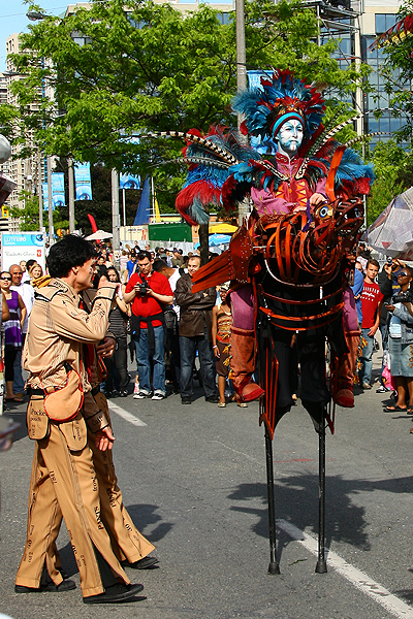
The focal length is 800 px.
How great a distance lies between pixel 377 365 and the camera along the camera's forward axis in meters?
14.2

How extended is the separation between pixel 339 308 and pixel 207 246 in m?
11.0

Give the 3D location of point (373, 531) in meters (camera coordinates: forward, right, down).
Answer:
(5.49, 1.15, 1.53)

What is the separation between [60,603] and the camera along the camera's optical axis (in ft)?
14.7

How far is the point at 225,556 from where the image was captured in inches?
199

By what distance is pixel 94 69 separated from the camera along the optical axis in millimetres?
18125

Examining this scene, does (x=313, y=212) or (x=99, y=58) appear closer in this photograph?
(x=313, y=212)

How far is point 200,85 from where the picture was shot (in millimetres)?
16500

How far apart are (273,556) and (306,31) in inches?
613

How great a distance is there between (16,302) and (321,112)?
7.25m

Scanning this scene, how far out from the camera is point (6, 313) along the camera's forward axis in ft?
34.8

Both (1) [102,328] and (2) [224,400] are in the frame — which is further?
(2) [224,400]

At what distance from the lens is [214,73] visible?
1759cm

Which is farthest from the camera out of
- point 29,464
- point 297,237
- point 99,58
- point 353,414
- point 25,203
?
point 25,203

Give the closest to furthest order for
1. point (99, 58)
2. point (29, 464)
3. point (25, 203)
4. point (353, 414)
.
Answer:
point (29, 464), point (353, 414), point (99, 58), point (25, 203)

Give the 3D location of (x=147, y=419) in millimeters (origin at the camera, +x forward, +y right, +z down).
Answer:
(9828, -733, 1357)

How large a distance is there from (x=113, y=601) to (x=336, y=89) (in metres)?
17.8

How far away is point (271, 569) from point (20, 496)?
269 centimetres

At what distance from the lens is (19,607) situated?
443 cm

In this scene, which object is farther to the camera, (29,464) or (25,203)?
(25,203)

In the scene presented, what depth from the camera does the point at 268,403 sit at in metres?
4.59

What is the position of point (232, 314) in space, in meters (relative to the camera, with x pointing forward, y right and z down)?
(4.60, 0.15, 0.03)

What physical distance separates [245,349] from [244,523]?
1754 mm
